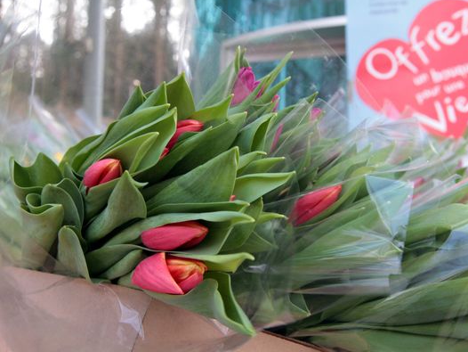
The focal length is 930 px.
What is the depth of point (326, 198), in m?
0.703
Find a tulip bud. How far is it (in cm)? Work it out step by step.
Pixel: (168, 274)
Edges: (132, 274), (205, 272)
Span in pixels = sqrt((205 - 132)^2 + (274 - 272)^2) = 73 px
Actual span ≈ 4.7 cm
Depth = focal length * actual span / span in pixels = 930 * 4.7 / 73 = 59.9 cm
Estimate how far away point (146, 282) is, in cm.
60.5
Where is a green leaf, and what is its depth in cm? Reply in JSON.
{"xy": [434, 303], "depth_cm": 69.2}
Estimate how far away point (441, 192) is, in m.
0.751
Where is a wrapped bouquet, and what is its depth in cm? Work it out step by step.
Pixel: (159, 193)
Edges: (18, 266), (287, 78)
Span in pixels = sqrt((287 - 18)^2 + (266 - 78)^2) = 328 px
Actual span ≈ 22.7 cm
Depth = focal length * actual span / span in pixels = 930 * 22.7 / 328 = 64.4 cm
